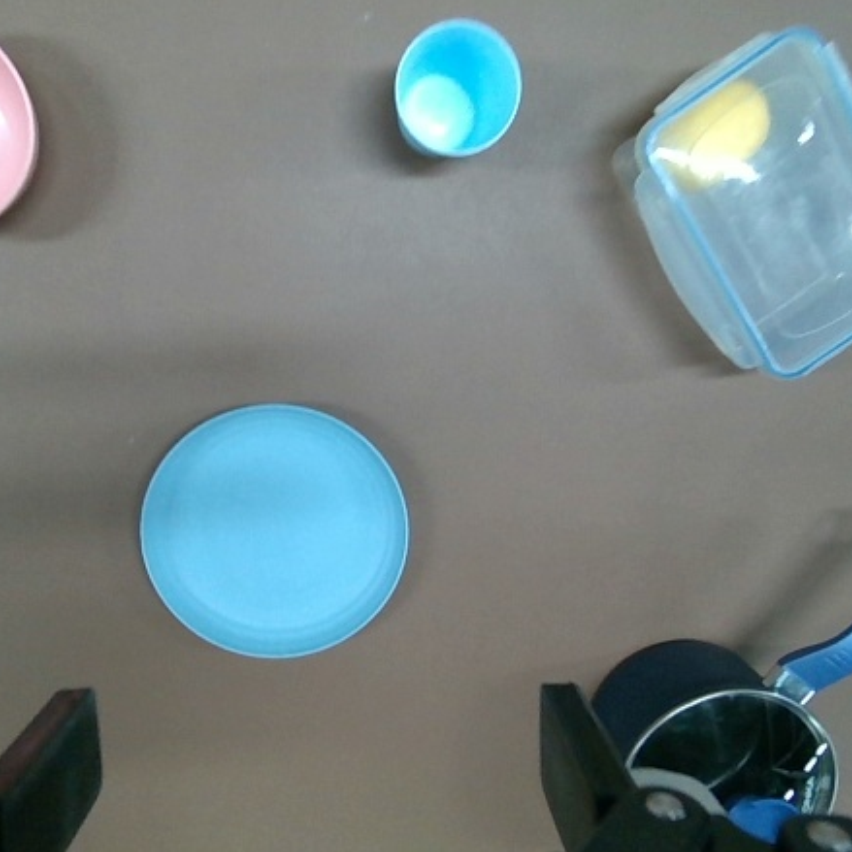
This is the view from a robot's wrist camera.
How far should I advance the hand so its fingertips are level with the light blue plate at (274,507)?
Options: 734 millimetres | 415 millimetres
415 millimetres
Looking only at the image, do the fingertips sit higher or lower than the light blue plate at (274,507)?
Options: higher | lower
lower
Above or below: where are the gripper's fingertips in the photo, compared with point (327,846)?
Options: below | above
above
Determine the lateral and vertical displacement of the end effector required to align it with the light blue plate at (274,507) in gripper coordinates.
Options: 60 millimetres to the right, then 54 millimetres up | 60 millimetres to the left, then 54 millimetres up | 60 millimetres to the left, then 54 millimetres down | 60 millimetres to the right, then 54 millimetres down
60 millimetres to the left, then 54 millimetres down
